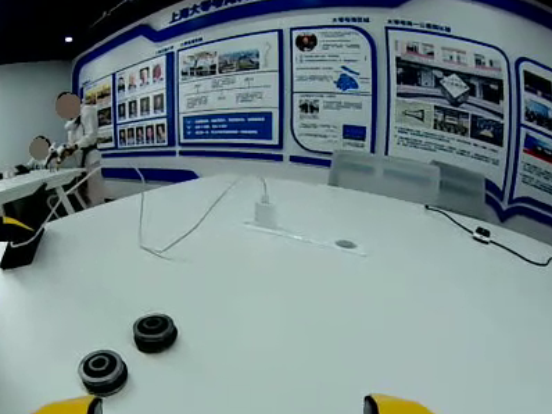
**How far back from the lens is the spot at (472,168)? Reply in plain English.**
About 1.78 m from the camera.

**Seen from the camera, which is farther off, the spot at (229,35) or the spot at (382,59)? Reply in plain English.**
The spot at (229,35), by depth.

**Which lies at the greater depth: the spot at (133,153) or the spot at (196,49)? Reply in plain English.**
The spot at (133,153) is further away.

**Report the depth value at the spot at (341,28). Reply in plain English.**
I'd say 1.92 m.

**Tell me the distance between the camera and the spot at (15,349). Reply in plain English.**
Its depth is about 0.19 m.

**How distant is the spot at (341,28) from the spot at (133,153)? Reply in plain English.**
Straight line: 2.62 m.

